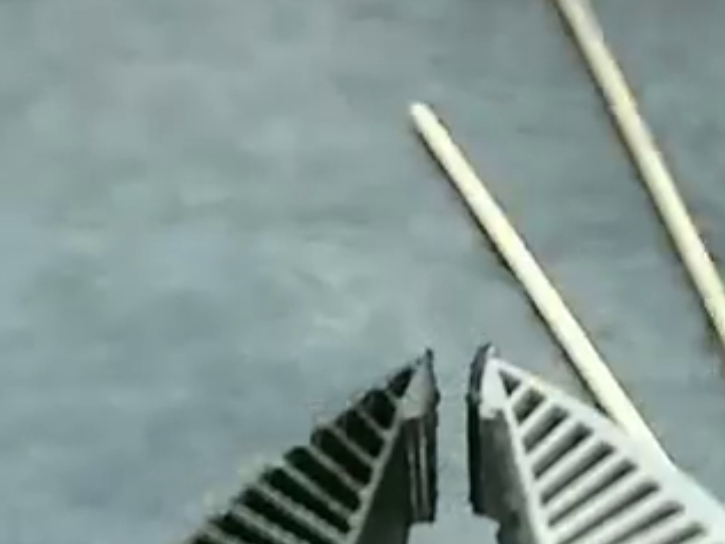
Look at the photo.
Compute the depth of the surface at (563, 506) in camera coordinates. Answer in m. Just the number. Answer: 0.100
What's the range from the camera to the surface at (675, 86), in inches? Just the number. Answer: 9.9
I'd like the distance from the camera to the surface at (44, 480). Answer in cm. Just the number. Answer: 25.0
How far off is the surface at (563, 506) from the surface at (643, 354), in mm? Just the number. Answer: 126
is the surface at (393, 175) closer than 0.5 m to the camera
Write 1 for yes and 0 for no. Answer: 1
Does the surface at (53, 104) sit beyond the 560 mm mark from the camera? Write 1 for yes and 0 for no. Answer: 0
